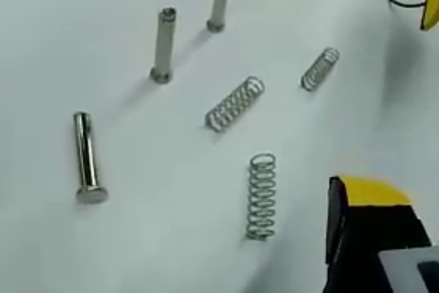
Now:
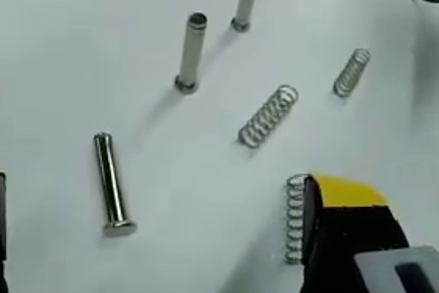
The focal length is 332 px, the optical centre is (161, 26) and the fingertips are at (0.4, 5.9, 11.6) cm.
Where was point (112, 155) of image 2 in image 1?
[88, 131]
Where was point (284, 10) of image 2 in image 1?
[259, 14]
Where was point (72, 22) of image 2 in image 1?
[60, 22]
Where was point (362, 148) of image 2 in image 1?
[329, 137]
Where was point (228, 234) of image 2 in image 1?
[193, 206]
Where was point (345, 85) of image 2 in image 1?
[313, 80]
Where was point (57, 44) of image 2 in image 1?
[44, 40]
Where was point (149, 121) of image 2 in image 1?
[125, 106]
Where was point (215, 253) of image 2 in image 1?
[181, 223]
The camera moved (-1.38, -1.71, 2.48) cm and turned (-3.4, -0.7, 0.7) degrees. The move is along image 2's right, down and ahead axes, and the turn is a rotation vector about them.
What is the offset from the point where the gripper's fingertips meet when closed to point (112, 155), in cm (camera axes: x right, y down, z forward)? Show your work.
In image 1: (88, 131)
Lens distortion: small
Without the rotation = (88, 131) rotated by (3.4, 0.7, -0.7) degrees = (95, 110)
Shift in y = 110 − 155 = -45 px
Pixels from centre = 110 − 26 = 84 px
Depth = (focal length × move down − pixels from centre × move ahead) / shift = (332 × (-1.71) − 84 × 2.48) / (-45) = (-567.72 − 208.32) / (-45) = -776.04 / (-45) = 17.2 cm
Right of the camera ≈ -2.7 cm
Down from the camera ≈ 7.1 cm
Offset = (right, down, depth) − fingertips = (-2.7, 7.1, 17.2) − (0.4, 5.9, 11.6) = (-3.1, 1.2, 5.6) cm
Between the fingers? no
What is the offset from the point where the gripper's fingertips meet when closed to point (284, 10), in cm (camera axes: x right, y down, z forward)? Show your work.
In image 1: (259, 14)
Lens distortion: too large to triangulate
Estimated depth ≈ 29.4 cm
Right of the camera ≈ 11.5 cm
Down from the camera ≈ -1.5 cm
Offset = (right, down, depth) − fingertips = (11.5, -1.5, 29.4) − (0.4, 5.9, 11.6) = (11.1, -7.4, 17.8) cm
Between the fingers? no
